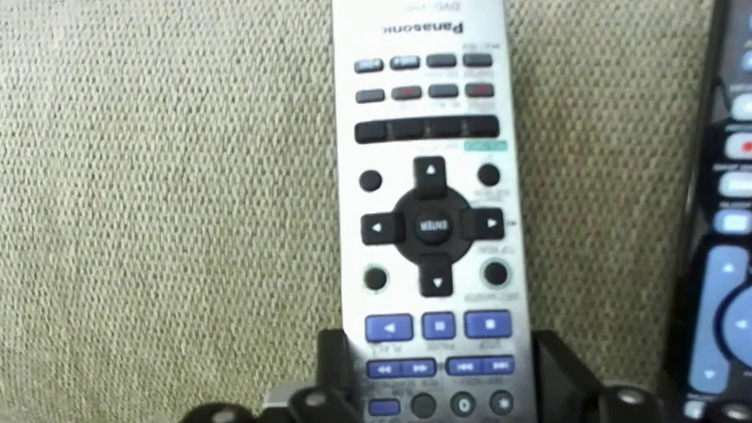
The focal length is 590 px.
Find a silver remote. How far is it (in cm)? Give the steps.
Pixel: (429, 210)
Edges: (341, 251), (522, 238)
Size in the image = sqrt((522 - 341)**2 + (251 - 238)**2) = 181 px
Actual size ~ 5.1 cm
Distance from the camera = focal length * actual size / size in the image = 590 * 5.1 / 181 = 16.6 cm
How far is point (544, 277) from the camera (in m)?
0.192
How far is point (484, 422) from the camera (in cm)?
16.2
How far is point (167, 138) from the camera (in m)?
0.218
